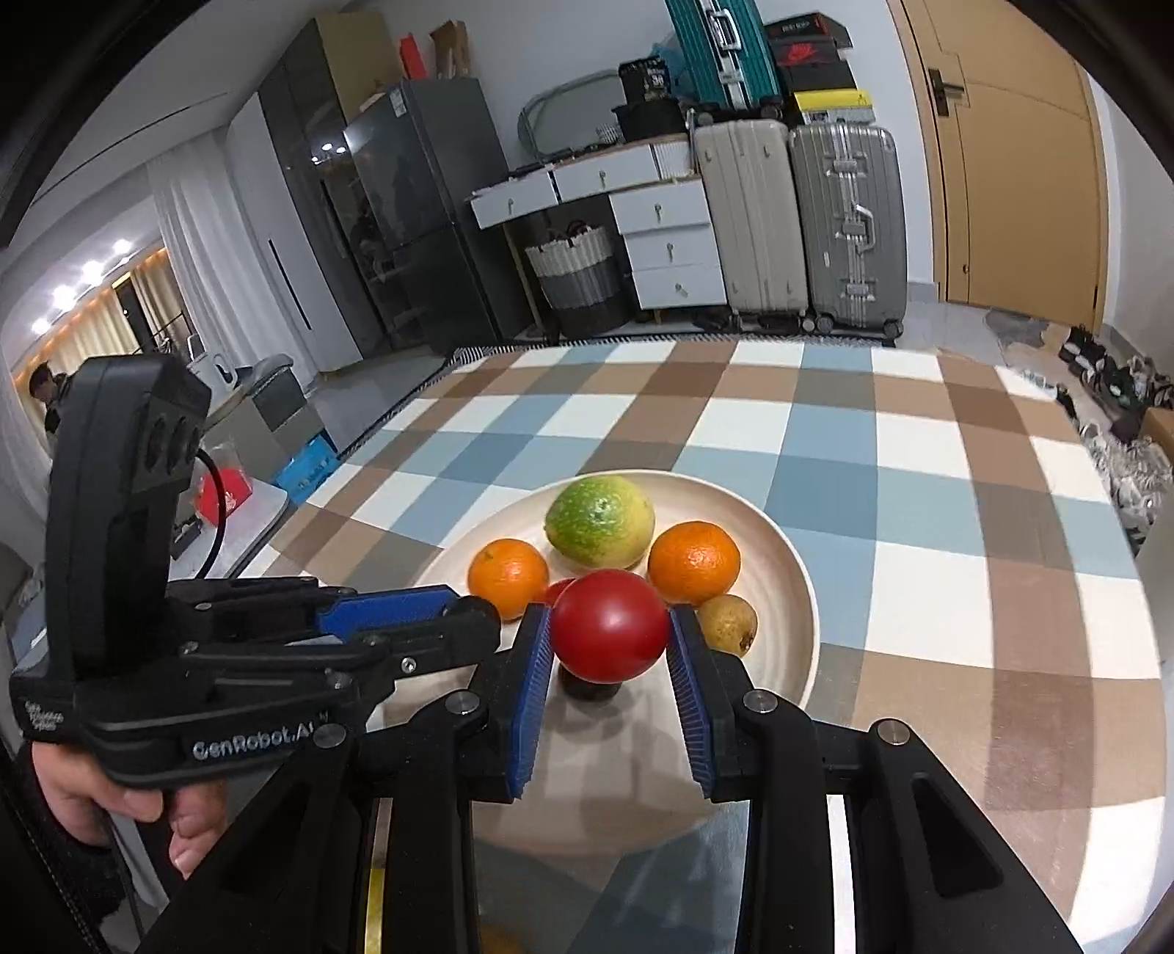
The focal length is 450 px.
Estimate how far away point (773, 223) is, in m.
1.459
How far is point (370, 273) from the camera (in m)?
2.231
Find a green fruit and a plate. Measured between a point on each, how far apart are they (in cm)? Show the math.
Green fruit: pixel (601, 521), depth ≈ 21.5 cm
Plate: pixel (613, 787), depth ≈ 15.5 cm
Offset across the image ≈ 10.5 cm
Depth offset = 21.5 − 15.5 = 6.0 cm
Distance = √(offset across the image² + depth offset²) = √(10.5² + 6.0²) = 12.1 cm
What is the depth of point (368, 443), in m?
0.487
